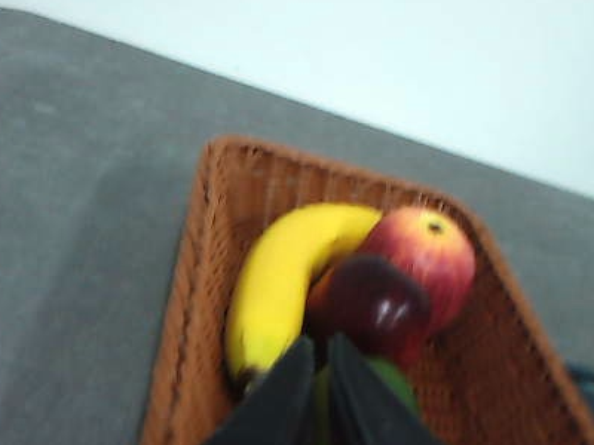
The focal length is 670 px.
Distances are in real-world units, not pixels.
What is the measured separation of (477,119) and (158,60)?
1.182 feet

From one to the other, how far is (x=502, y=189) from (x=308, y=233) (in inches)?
15.62

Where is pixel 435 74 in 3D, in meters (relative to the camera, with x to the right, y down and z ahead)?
(0.153, -0.163, 0.732)

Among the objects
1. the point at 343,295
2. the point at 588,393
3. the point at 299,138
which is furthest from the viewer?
the point at 299,138

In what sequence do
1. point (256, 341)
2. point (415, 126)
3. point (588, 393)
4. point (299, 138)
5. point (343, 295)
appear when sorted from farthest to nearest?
point (415, 126), point (299, 138), point (588, 393), point (343, 295), point (256, 341)

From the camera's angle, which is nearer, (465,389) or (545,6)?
(465,389)

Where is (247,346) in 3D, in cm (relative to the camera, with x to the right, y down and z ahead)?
(-2.2, 5.5, 30.2)

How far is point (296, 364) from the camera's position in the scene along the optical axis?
0.358 feet

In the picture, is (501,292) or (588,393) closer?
(501,292)

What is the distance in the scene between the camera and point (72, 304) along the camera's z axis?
356 mm

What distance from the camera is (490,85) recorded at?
73.6 centimetres

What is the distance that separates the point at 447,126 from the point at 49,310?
534mm

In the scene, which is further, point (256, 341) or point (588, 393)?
point (588, 393)

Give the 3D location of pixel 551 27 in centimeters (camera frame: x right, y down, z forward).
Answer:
(27.1, -20.8, 70.1)

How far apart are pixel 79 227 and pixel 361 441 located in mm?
358

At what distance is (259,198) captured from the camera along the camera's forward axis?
45.1 centimetres

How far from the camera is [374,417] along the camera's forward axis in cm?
9.1

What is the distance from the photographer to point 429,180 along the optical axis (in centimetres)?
67.6

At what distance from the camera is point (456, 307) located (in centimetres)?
38.2

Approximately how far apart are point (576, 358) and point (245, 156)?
0.27 metres

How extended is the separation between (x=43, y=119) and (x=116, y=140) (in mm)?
55

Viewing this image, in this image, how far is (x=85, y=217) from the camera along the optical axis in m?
0.43

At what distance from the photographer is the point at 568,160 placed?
2.555 ft
